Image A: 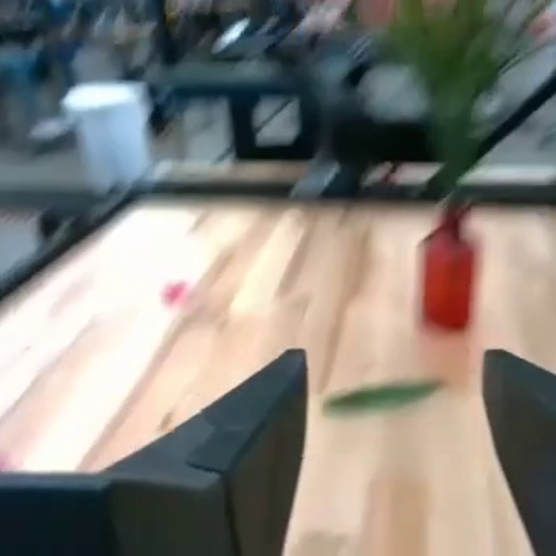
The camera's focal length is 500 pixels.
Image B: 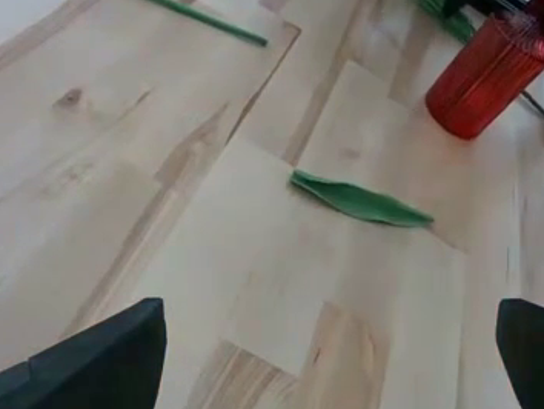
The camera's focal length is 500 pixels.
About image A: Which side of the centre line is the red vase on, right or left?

right

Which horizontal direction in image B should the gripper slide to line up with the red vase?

right

